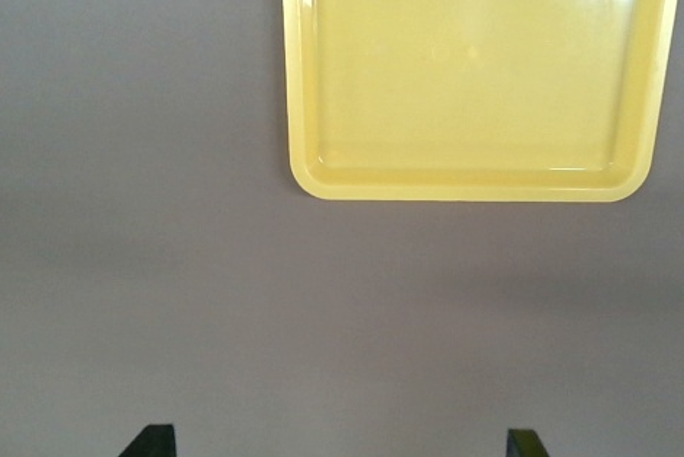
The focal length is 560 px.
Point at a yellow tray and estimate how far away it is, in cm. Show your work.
Location: (481, 28)
Edge pixels: (286, 42), (668, 42)
Apparent size = 668 - 286 = 382 px
True size ~ 33.3 cm
Distance from the camera = focal length * true size / apparent size = 560 * 33.3 / 382 = 48.8 cm
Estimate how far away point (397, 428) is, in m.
0.639
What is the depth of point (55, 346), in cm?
60.4
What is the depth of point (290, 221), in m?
0.560
